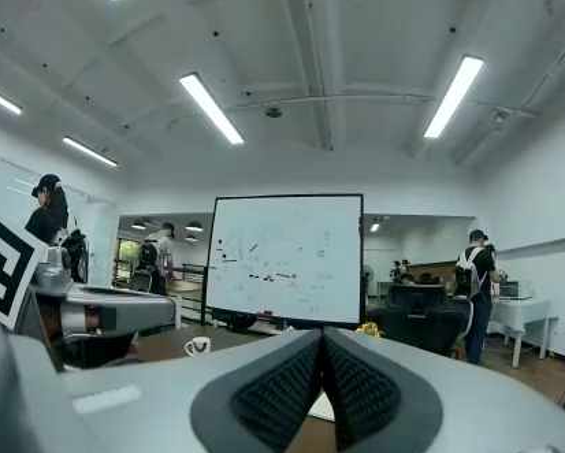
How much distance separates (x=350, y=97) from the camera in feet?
6.252

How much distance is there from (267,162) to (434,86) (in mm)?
3038

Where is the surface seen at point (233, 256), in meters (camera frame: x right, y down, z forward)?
(-0.377, 0.226, 1.579)

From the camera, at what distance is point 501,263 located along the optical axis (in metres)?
2.058

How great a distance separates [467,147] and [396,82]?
1.769 m

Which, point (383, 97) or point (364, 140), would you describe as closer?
point (383, 97)

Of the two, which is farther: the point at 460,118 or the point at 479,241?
the point at 460,118

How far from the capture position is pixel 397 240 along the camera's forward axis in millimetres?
4189

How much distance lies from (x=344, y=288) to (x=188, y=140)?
4484 mm

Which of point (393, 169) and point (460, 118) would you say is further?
point (393, 169)

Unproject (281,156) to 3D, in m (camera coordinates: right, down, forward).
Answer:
(-0.049, -1.337, 3.895)

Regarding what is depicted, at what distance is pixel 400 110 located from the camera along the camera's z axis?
8.228 ft

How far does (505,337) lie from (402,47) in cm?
419.2

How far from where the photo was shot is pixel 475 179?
8.885 feet

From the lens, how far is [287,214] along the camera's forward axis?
1.509 metres

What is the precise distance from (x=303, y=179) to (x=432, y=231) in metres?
3.245

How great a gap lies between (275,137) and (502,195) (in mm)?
4073

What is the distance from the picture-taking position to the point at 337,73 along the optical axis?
6.827ft

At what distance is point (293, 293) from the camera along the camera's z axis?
1369 millimetres

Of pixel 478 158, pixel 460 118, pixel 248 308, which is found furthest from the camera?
pixel 478 158

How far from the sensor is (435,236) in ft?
12.875

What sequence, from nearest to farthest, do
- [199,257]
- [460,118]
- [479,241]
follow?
[479,241]
[460,118]
[199,257]

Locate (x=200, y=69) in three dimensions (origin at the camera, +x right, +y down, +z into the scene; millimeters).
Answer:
(-1201, -2119, 2433)
